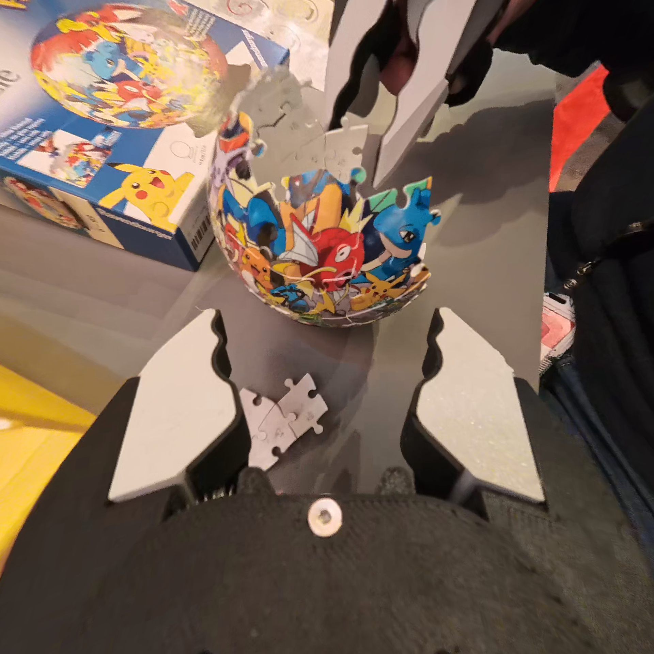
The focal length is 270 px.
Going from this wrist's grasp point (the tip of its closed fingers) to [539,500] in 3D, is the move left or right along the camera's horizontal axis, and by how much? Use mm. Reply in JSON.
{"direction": "right", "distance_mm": 42}

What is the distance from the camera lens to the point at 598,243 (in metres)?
0.230

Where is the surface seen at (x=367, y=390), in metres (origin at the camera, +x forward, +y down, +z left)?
(0.192, 0.044, -0.028)

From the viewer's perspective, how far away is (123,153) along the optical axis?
16.5cm

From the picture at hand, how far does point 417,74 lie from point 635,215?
0.662 ft

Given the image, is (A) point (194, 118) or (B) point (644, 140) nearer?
(A) point (194, 118)

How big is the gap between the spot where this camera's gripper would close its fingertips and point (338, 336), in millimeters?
62

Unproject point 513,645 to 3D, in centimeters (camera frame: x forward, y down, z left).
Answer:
(3.6, 4.2, -2.5)

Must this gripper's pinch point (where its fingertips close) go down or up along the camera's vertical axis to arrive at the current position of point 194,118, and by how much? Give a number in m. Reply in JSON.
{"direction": "up", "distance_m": 0.128}

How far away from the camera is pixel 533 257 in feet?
0.833

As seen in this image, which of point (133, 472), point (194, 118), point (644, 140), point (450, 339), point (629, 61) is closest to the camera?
point (133, 472)

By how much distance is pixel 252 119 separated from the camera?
11.7cm

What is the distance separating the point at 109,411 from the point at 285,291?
73 mm

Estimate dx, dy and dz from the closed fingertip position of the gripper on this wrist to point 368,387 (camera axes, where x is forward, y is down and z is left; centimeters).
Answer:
(5.0, 5.3, -2.9)

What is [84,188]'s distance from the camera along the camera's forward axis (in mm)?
153

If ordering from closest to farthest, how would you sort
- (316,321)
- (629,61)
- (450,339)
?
(450,339) → (316,321) → (629,61)

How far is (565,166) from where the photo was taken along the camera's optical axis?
143.1 centimetres

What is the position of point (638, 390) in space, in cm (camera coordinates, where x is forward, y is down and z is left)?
(19.7, 4.5, -22.4)

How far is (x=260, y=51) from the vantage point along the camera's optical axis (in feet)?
0.695

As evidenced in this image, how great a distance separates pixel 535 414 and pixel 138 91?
274 millimetres

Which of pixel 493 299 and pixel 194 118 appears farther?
pixel 493 299

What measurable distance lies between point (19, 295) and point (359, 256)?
22.2cm

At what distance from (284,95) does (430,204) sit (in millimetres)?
166

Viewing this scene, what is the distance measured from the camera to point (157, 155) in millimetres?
168

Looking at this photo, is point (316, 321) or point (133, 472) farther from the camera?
point (316, 321)

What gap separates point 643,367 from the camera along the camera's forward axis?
0.193 meters

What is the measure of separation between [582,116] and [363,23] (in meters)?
1.509
